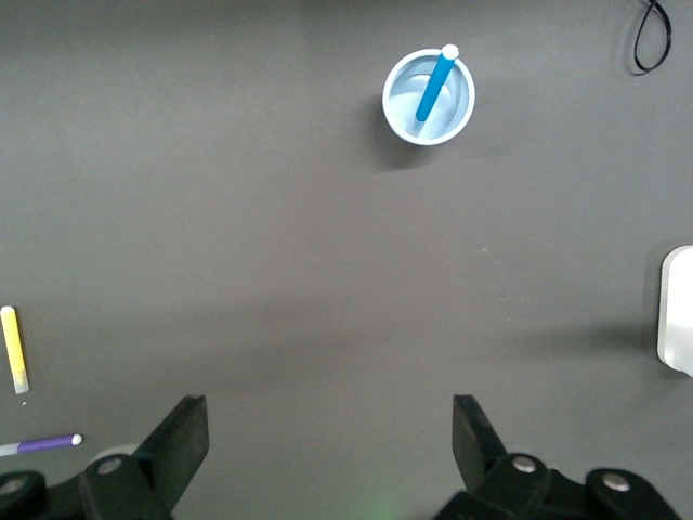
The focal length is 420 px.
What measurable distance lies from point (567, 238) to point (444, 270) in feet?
0.530

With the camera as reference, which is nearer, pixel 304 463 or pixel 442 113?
pixel 442 113

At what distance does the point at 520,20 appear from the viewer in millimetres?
482

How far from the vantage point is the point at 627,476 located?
94mm

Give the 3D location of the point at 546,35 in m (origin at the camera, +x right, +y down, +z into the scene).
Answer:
(0.230, -0.264, 0.484)

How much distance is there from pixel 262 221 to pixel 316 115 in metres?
0.150

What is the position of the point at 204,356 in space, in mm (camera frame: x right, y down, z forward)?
(-206, 135, 593)

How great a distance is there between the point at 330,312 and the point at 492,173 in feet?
0.901

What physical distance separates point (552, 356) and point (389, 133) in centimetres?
37.2

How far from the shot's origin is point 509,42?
0.488 meters

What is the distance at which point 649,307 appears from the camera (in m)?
0.549

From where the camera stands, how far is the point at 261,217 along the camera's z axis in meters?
0.545

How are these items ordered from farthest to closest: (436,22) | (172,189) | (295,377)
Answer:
(295,377), (172,189), (436,22)

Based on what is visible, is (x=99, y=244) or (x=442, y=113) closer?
(x=442, y=113)

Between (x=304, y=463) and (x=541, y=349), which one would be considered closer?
(x=541, y=349)

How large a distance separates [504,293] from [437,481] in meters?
0.303

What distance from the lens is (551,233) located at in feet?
1.752

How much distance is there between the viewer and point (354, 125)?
51.5 cm

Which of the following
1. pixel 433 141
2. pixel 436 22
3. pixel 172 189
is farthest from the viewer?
pixel 172 189

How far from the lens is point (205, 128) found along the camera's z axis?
52.4 cm

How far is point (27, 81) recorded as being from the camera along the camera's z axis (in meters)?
0.521

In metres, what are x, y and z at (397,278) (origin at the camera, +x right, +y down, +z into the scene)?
(0.064, 0.023, 0.555)

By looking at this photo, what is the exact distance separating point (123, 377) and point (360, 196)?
1.411 ft
